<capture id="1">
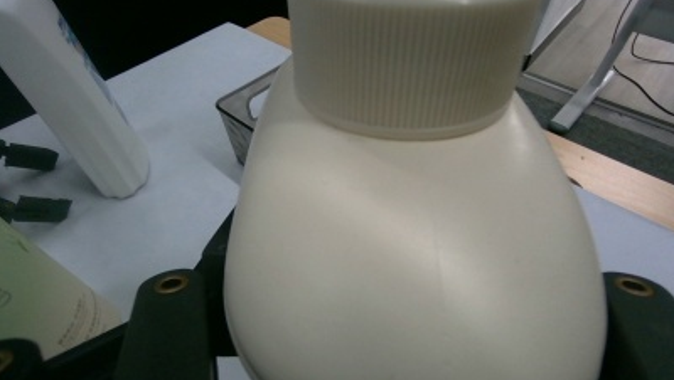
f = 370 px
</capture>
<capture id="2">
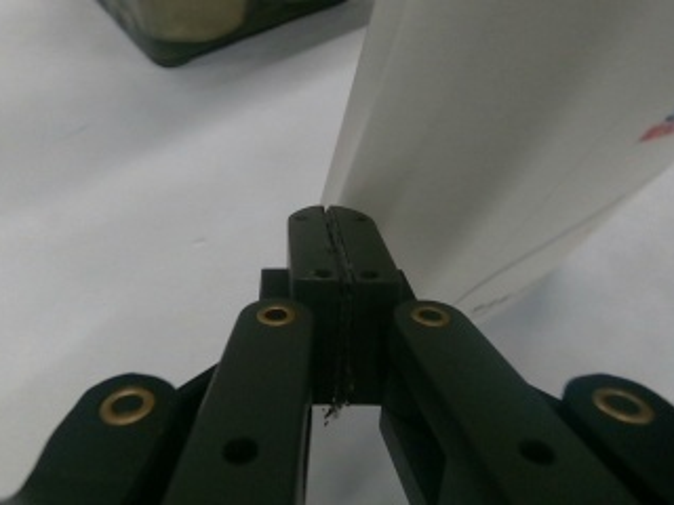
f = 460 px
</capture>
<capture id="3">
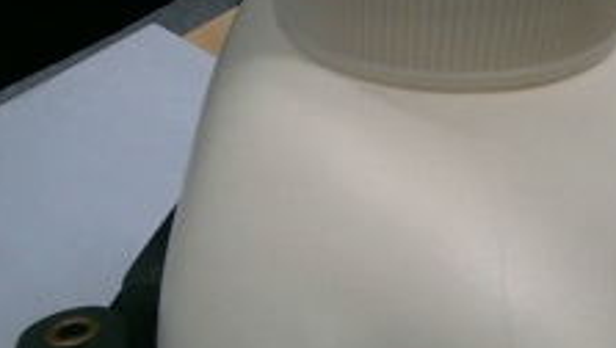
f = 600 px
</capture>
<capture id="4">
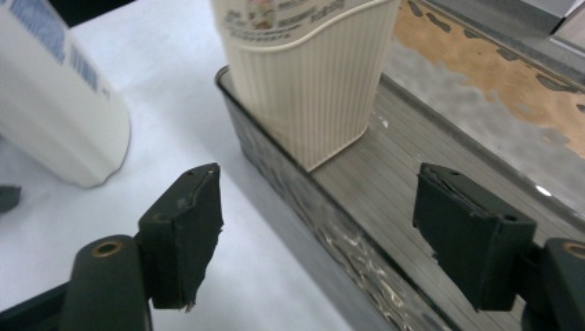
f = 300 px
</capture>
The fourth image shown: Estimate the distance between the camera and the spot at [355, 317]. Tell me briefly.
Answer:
About 17.6 centimeters.
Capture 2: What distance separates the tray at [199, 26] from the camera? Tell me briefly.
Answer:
18.2 centimeters.
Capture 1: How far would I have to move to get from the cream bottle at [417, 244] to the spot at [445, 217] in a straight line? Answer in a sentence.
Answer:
I'd say 0.7 centimeters.
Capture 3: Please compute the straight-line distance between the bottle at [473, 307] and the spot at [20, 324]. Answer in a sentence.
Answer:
That's roughly 28.0 centimeters.
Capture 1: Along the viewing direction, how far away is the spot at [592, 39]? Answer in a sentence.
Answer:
It's roughly 173.9 centimeters from the lens.
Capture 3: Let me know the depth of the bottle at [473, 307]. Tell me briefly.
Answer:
Somewhere near 5.9 centimeters.
